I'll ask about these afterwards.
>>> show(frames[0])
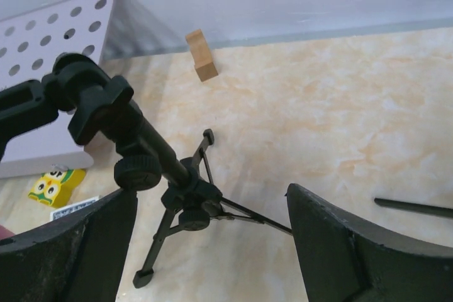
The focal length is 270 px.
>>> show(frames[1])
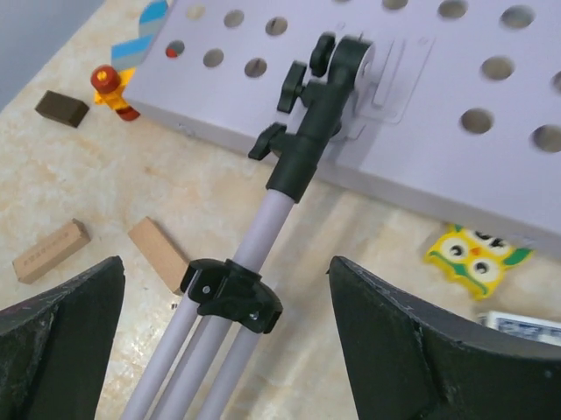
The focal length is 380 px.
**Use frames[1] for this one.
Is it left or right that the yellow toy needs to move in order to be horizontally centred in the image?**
left

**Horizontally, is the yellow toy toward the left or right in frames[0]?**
left

